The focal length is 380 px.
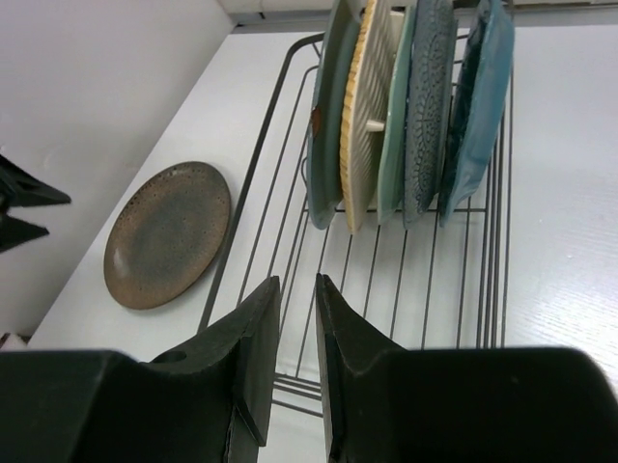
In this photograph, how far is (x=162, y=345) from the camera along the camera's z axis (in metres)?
0.50

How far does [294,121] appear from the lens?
57.5 centimetres

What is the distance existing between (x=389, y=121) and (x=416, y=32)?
0.06 metres

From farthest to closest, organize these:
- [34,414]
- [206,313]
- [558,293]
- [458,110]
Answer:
[206,313]
[558,293]
[458,110]
[34,414]

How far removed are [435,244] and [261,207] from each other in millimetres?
244

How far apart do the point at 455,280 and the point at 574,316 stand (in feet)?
0.33

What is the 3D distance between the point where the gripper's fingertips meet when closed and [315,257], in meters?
0.31

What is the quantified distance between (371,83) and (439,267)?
0.653 ft

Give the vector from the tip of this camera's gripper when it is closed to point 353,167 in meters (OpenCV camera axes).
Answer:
(0.036, -0.067, 0.125)

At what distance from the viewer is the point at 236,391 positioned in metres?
0.08

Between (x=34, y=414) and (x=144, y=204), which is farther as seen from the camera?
(x=144, y=204)

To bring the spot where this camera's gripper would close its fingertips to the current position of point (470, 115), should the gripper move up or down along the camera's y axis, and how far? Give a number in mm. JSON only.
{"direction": "up", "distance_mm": 96}

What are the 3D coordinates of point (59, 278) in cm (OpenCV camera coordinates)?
(-46.1, 8.1, 69.2)

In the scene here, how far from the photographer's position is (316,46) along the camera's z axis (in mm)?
615

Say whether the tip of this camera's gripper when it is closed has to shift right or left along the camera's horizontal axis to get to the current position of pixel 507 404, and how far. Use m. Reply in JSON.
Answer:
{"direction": "right", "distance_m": 0.021}

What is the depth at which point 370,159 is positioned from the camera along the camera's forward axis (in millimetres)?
306

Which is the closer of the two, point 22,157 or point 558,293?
point 558,293

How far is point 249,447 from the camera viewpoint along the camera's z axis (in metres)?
0.10

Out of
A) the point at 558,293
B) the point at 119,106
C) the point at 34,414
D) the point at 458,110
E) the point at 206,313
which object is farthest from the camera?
the point at 119,106

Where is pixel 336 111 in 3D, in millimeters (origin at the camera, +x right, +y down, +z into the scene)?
(20, -94, 291)

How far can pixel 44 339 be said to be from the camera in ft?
2.02

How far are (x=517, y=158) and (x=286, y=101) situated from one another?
1.153 ft

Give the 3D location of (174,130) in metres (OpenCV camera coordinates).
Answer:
(-0.254, -0.193, 0.706)

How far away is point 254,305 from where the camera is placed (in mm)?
113

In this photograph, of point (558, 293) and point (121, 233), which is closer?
point (558, 293)

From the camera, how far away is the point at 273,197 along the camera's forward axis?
20.76 inches

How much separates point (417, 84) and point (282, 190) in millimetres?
304
